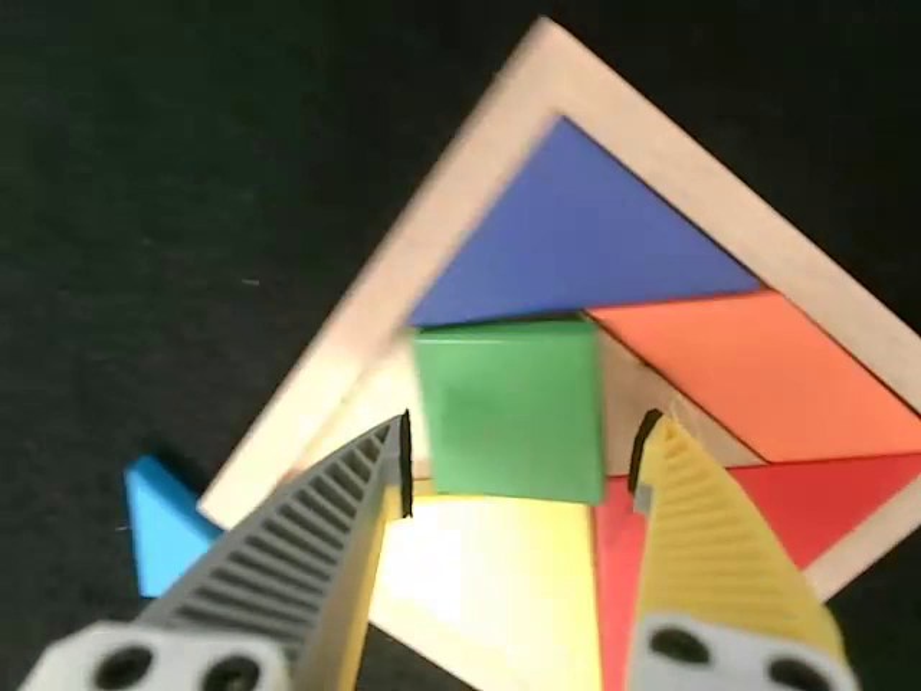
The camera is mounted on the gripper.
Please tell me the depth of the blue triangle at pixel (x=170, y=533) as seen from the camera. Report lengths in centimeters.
Around 14.5 centimeters.
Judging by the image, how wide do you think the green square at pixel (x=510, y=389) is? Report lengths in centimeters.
Around 3.3 centimeters, I'd say.
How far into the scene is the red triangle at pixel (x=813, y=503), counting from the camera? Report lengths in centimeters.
Somewhere near 13.5 centimeters.
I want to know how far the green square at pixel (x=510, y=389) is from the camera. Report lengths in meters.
0.120 meters or so.
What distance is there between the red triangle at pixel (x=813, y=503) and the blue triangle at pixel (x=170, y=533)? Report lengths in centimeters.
Around 13.7 centimeters.
